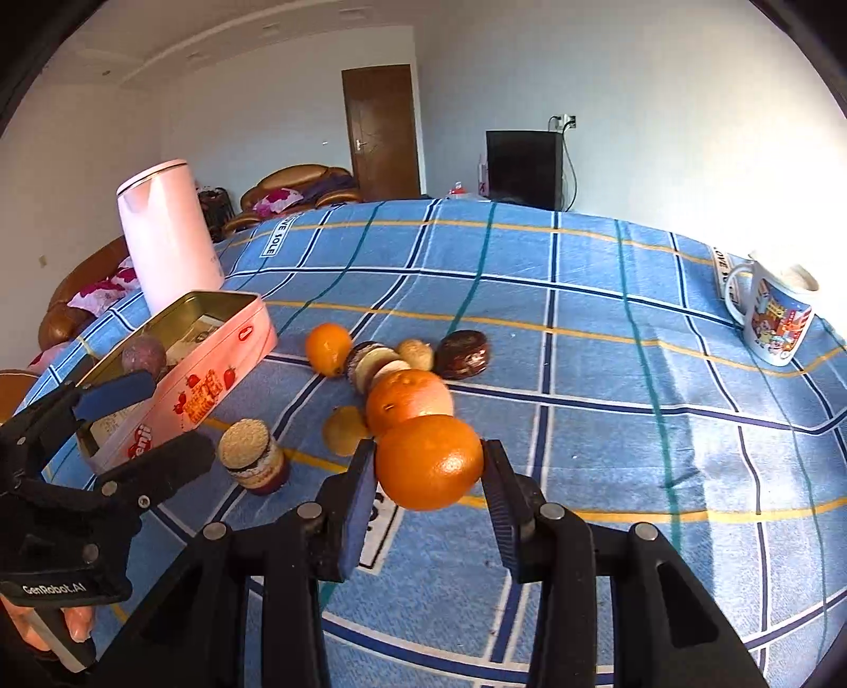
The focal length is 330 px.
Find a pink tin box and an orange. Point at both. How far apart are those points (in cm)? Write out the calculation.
Pink tin box: at (216, 335), depth: about 20.4 cm
Orange: at (427, 457), depth: about 10.2 cm
Offset in the image plane: about 16.5 cm
Depth offset = 20.4 - 10.2 = 10.2 cm
Distance = sqrt(offset in the image plane^2 + depth offset^2) = sqrt(16.5^2 + 10.2^2) = 19.4 cm
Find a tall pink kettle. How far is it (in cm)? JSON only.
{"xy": [174, 259], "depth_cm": 32.5}
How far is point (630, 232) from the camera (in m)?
0.309
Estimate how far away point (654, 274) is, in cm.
28.6
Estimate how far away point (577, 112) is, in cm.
109.3
